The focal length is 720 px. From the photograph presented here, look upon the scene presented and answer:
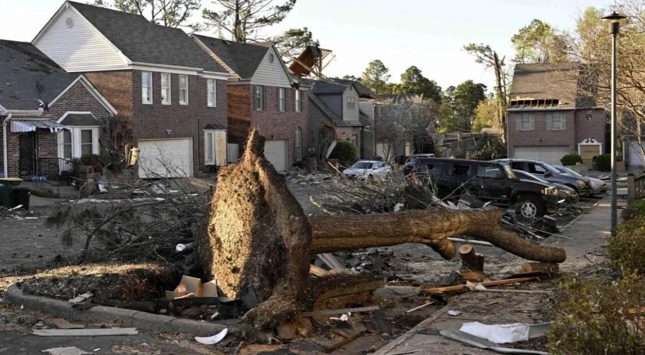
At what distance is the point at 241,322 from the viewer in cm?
845

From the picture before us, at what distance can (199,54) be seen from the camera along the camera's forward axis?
3951cm

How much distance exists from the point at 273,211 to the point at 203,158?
30327 mm

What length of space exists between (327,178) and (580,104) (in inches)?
1036

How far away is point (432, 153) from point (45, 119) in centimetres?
3886

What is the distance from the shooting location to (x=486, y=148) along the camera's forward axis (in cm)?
5365

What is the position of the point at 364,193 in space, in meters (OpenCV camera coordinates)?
(1.00, 0.38, 17.26)

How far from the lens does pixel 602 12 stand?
102ft

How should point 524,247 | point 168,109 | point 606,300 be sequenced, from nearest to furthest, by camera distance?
point 606,300 < point 524,247 < point 168,109

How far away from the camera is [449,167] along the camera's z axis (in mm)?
21542

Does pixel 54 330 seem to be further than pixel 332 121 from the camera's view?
No

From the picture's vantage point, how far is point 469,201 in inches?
743

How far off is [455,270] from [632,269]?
11.1 ft

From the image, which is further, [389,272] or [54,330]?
[389,272]

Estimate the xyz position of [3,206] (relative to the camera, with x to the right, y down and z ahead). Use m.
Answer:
(-9.59, 0.87, 21.76)

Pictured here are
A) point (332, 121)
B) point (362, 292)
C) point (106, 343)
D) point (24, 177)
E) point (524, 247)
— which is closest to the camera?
point (106, 343)

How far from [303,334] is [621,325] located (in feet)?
12.0

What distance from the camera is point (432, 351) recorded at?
7304mm

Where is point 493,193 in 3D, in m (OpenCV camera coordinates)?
(4.93, 0.46, 20.85)

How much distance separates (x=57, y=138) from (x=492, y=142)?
35.6 m

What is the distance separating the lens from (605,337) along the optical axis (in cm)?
548

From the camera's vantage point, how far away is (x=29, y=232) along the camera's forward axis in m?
17.5

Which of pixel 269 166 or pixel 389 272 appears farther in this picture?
pixel 389 272
